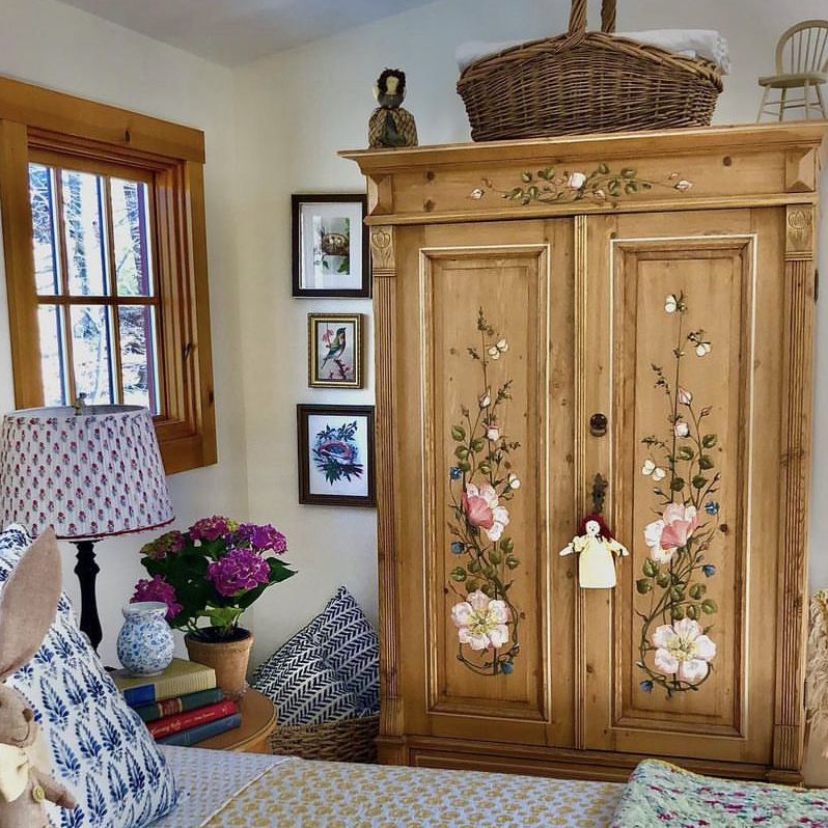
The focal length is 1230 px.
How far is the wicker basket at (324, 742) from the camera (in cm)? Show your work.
Opposite edges: (269, 739), (377, 739)
Real size ~ 31.6 cm
Apparent size = 377 - 269 = 108 px
Distance = focal length * real size / apparent size = 1230 * 31.6 / 108 = 359.9 cm
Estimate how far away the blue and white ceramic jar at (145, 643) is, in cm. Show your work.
Opposite edges: (145, 601), (145, 676)
Real size ~ 15.0 cm
Apparent size = 676 - 601 = 75 px
Distance = focal length * real size / apparent size = 1230 * 15.0 / 75 = 246.0 cm
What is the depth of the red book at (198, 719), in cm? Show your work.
Opposite edges: (150, 733), (236, 702)
Real size ~ 18.3 cm
Apparent size = sqrt((236 - 150)**2 + (733 - 702)**2) = 91 px
Distance = focal length * real size / apparent size = 1230 * 18.3 / 91 = 247.4 cm
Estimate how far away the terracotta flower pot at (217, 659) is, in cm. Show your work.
Opposite edges: (237, 628), (237, 700)
Real size ~ 16.3 cm
Apparent size = 700 - 628 = 72 px
Distance = focal length * real size / apparent size = 1230 * 16.3 / 72 = 278.5 cm
